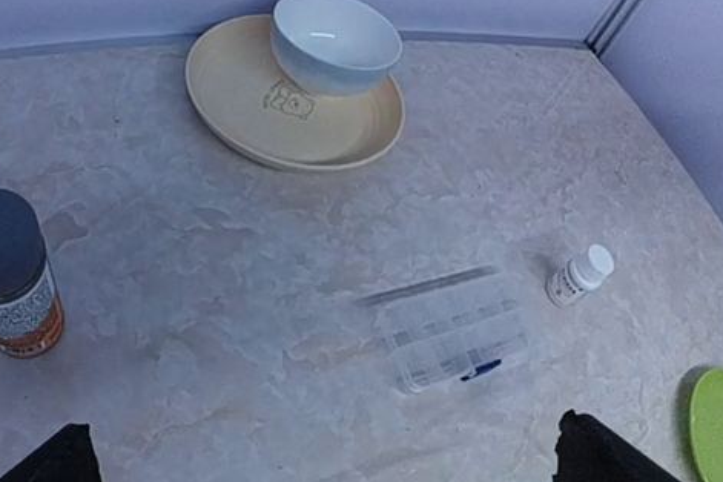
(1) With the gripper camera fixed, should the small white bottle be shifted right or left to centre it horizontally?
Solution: left
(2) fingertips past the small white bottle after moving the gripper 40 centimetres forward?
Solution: yep
